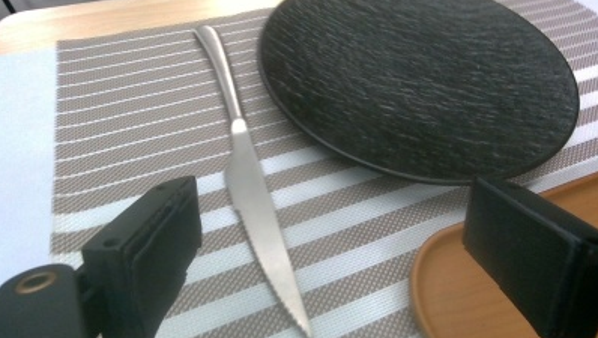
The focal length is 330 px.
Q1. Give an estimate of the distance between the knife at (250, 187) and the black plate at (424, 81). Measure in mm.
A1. 131 mm

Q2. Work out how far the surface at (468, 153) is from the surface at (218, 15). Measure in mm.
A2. 247 mm

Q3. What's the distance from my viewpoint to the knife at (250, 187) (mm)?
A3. 177 mm

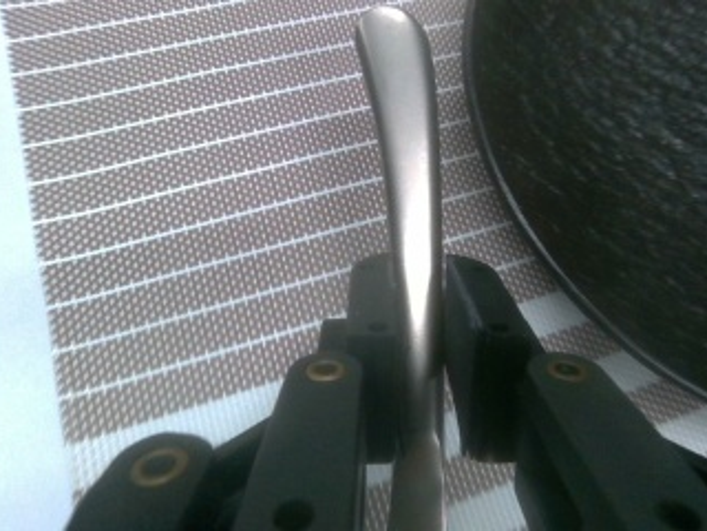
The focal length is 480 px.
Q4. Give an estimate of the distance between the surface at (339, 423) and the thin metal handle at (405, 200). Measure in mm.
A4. 49 mm

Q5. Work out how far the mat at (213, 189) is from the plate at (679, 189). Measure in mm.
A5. 139 mm

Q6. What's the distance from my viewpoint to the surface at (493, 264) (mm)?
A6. 143 mm

